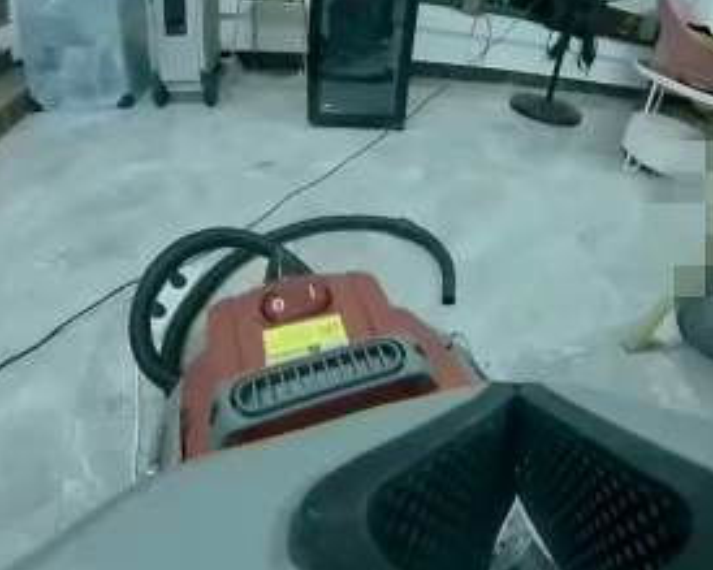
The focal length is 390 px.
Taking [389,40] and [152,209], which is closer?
[152,209]

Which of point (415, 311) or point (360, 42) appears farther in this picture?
point (360, 42)

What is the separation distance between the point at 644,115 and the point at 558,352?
146.5 centimetres

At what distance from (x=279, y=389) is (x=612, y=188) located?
152.8cm

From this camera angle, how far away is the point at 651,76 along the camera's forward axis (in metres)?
1.10

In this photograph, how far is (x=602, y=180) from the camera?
52.45 inches

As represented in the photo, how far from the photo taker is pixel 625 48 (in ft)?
6.36

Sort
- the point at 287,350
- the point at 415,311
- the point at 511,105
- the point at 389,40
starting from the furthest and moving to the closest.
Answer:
the point at 511,105
the point at 389,40
the point at 415,311
the point at 287,350

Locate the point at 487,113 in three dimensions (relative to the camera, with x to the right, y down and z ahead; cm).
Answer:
(62.5, -86.4, 177.8)

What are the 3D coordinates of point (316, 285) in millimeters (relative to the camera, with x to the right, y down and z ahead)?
(-34, 0, 356)

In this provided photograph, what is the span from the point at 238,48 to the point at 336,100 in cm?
94.2

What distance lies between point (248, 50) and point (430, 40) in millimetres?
1033

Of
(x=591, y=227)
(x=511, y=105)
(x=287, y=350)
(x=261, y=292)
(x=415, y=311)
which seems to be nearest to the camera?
(x=287, y=350)

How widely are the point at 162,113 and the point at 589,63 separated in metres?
2.50

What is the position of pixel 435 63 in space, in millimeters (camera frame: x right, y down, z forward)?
(402, -1306, 2080)

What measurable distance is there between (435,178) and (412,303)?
58.7 cm

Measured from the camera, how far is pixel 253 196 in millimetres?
1228

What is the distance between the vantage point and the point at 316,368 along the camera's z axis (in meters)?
0.25

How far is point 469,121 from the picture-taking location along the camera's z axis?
1688 millimetres

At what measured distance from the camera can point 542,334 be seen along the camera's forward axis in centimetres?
84.7

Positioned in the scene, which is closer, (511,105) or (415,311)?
(415,311)

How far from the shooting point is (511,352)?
821 millimetres

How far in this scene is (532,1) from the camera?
1955 mm
